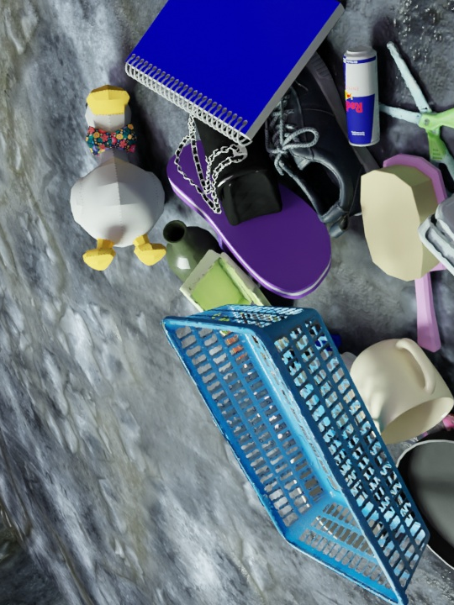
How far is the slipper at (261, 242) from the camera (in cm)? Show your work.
Opposite edges: (183, 146), (321, 283)
Actual size across the view ≈ 24.5 cm
Apparent size = √((321 − 183)² + (283 − 146)²) = 194 px
Focal length ≈ 770 px
Depth = focal length × actual size ÷ apparent size = 770 × 24.5 ÷ 194 = 97.2 cm
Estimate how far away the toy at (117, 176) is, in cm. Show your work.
Opposite edges: (90, 90), (108, 267)
Actual size across the view ≈ 26.9 cm
Apparent size = √((108 − 90)² + (267 − 90)²) = 178 px
Depth = focal length × actual size ÷ apparent size = 770 × 26.9 ÷ 178 = 116.4 cm
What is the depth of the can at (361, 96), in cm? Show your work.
Opposite edges: (359, 50), (363, 146)
Actual size across the view ≈ 9.7 cm
Apparent size = √((363 − 359)² + (146 − 50)²) = 96 px
Depth = focal length × actual size ÷ apparent size = 770 × 9.7 ÷ 96 = 77.8 cm
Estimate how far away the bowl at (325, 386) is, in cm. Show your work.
Opposite edges: (325, 348), (340, 427)
Actual size across the view ≈ 10.2 cm
Apparent size = √((340 − 325)² + (427 − 348)²) = 80 px
Depth = focal length × actual size ÷ apparent size = 770 × 10.2 ÷ 80 = 98.2 cm
